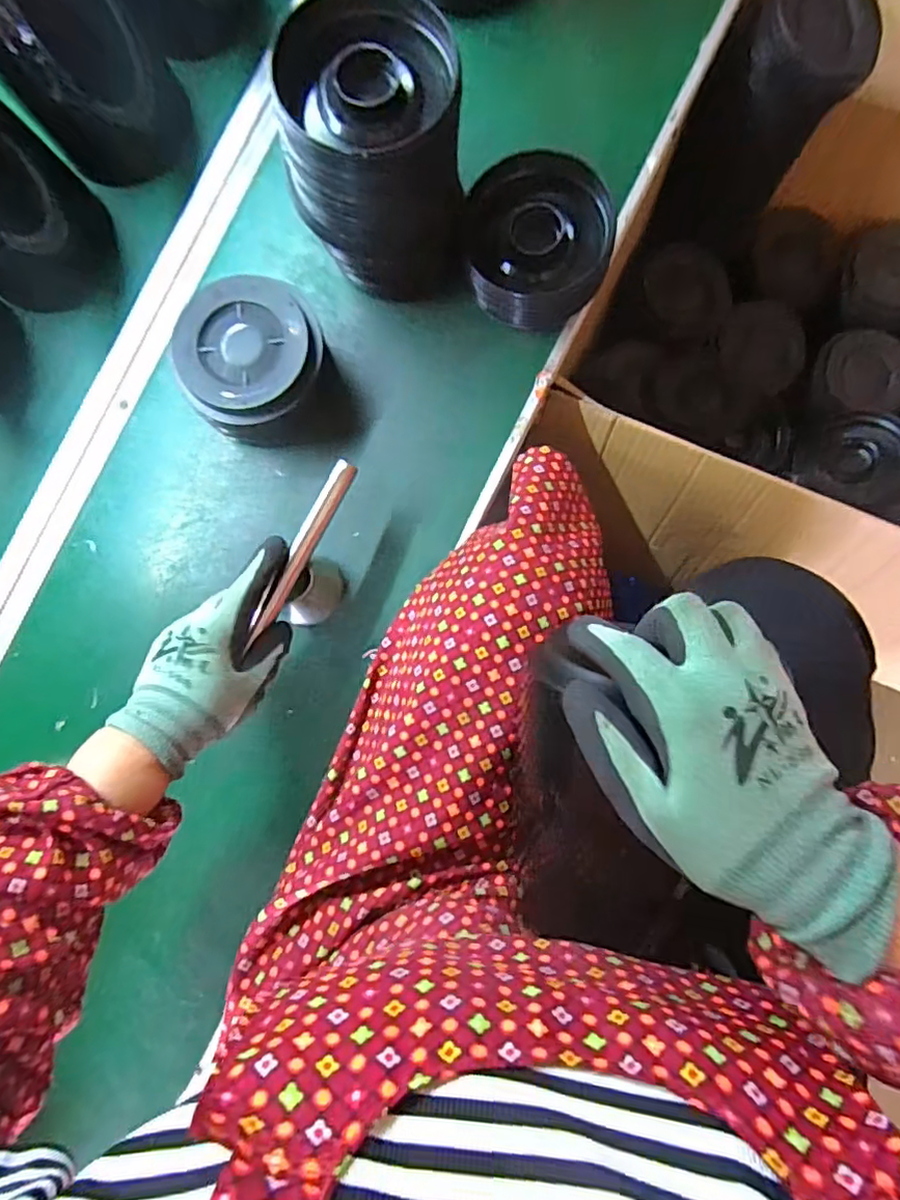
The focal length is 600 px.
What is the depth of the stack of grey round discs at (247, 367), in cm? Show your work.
Opposite edges: (247, 274), (247, 438)
Physical size ≈ 13.9 cm
Size in the image = 438 - 274 = 164 px
Depth = focal length * physical size / size in the image = 600 * 13.9 / 164 = 50.9 cm
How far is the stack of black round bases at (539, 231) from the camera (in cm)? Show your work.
Opposite edges: (543, 150), (543, 334)
Physical size ≈ 15.5 cm
Size in the image = 334 - 150 = 184 px
Depth = focal length * physical size / size in the image = 600 * 15.5 / 184 = 50.5 cm
